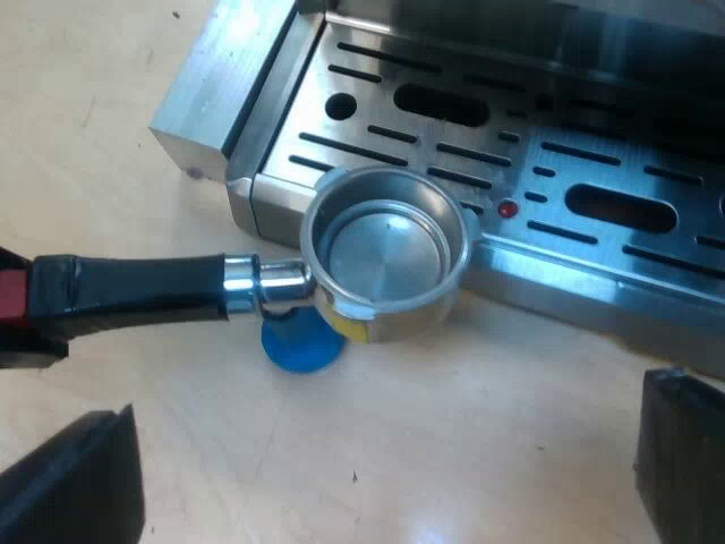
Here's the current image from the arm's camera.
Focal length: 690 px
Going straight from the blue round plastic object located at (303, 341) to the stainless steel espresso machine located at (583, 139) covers 0.186m.
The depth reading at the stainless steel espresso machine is 0.372m.
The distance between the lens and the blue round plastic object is 0.378m.
